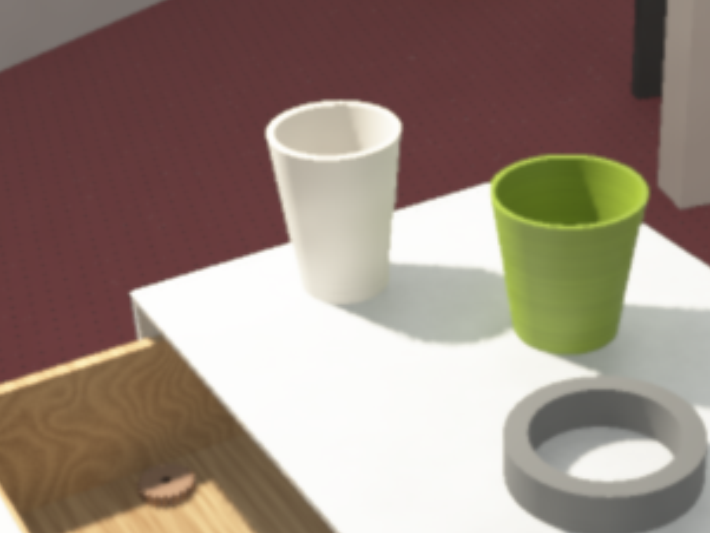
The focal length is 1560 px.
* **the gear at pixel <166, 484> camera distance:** 95.6 cm.
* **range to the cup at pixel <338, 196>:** 87.6 cm.
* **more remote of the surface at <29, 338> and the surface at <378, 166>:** The surface at <29, 338>.
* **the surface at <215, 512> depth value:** 94.1 cm.
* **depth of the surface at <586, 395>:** 79.0 cm.
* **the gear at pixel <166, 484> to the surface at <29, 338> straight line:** 173.7 cm.
